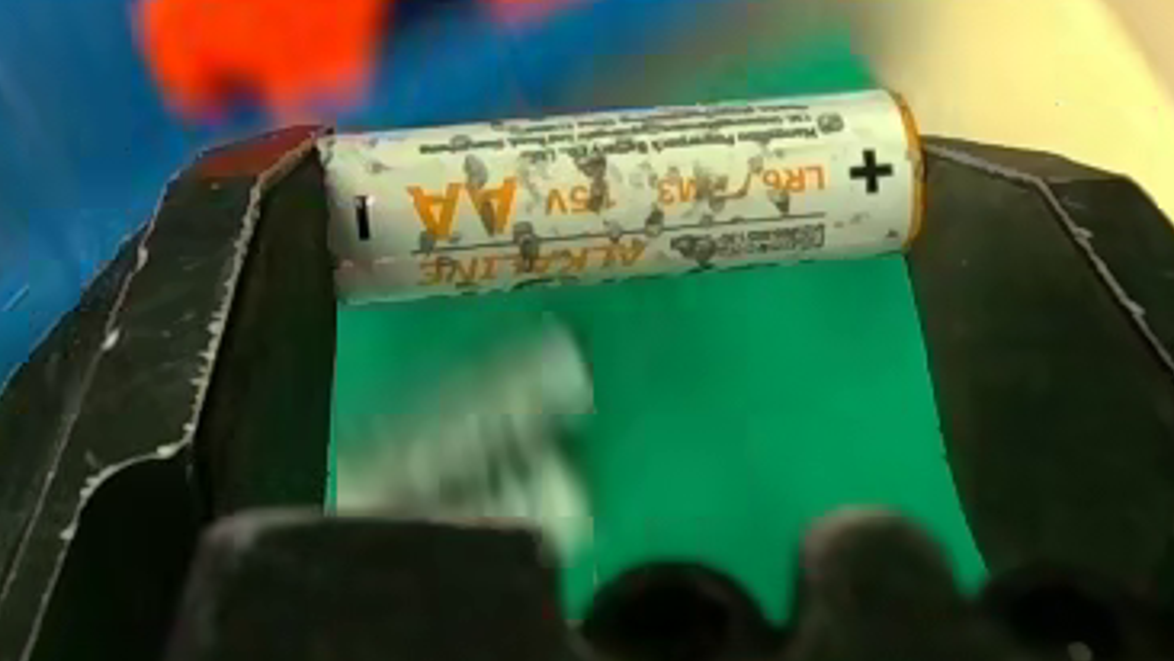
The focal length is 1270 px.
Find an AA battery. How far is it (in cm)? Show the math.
Position in the image: (623, 203)
Endpoints: (330, 222), (918, 168)
Size in the image = √((918 − 330)² + (222 − 168)²) = 590 px
Real size ≈ 4.7 cm
Depth = focal length × real size / size in the image = 1270 × 4.7 / 590 = 10.1 cm
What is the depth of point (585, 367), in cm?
16.1
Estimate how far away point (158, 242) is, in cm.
7.8
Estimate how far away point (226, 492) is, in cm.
6.5
